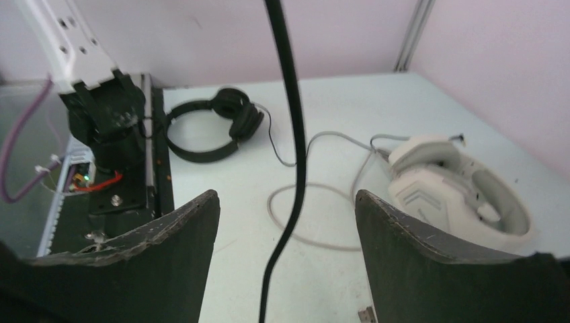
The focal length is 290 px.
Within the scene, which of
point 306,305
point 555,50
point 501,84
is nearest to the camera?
point 306,305

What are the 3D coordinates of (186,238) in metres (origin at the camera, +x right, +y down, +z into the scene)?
(-0.036, 0.027, 0.103)

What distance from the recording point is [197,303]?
0.376 ft

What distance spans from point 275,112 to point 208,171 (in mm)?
217

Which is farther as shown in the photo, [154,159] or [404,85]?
[404,85]

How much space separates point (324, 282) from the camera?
353mm

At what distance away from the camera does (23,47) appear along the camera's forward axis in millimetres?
563

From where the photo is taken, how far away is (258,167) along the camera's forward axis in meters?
0.490

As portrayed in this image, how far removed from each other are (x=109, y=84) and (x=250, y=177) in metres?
0.232

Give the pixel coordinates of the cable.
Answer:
(298, 135)

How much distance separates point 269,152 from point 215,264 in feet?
0.745

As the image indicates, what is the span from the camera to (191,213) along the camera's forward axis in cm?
11.0

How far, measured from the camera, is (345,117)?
2.071 feet

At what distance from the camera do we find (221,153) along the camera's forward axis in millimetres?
480

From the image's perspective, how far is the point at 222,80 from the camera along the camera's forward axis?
0.756 metres

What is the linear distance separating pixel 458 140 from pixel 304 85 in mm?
370

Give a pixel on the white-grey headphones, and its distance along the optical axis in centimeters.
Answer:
(456,189), 36.3 centimeters

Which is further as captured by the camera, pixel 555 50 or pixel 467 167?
pixel 555 50

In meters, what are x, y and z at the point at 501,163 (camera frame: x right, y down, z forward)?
(0.424, 0.003, 0.568)
